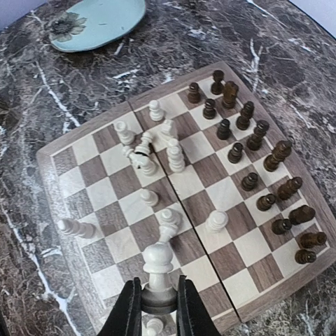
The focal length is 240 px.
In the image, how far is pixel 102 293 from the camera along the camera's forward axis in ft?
0.724

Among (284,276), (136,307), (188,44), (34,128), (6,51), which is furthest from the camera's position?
(6,51)

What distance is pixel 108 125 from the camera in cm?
28.6

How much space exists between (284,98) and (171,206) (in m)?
0.218

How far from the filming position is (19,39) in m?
0.436

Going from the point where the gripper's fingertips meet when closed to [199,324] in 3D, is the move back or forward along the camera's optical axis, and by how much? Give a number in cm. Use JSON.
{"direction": "back", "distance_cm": 3.2}

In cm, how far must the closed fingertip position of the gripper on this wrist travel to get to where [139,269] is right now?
14.4

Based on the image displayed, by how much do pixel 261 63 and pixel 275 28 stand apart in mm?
104

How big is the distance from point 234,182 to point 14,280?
30.9cm

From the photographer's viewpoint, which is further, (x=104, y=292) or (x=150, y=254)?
(x=104, y=292)

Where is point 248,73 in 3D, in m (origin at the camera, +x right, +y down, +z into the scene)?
(0.119, -0.138, 0.322)

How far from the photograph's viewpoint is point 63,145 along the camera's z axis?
285mm

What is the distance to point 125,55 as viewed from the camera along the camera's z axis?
0.360 metres

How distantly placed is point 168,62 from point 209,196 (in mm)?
218

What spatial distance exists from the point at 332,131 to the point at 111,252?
32.3 cm

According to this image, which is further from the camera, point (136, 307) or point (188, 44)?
point (188, 44)

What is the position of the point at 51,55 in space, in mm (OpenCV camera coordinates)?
(-223, -219, 390)

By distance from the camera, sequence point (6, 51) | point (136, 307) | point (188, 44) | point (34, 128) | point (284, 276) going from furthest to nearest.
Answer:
point (6, 51)
point (188, 44)
point (34, 128)
point (284, 276)
point (136, 307)

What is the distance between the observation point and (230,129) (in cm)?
26.7

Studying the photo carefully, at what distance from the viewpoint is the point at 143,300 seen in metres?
0.080

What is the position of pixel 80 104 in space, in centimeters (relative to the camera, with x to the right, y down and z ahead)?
(-13.1, -9.6, 33.5)

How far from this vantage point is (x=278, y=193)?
0.233m

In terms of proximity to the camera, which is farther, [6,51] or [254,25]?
[6,51]

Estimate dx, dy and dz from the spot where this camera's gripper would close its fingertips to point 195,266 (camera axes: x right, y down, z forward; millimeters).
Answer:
(31, 44, 128)

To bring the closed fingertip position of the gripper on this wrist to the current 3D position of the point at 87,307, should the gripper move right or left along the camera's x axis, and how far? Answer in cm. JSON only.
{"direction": "left", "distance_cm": 8.1}

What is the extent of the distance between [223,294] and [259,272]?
4.2cm

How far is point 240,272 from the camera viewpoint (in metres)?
0.214
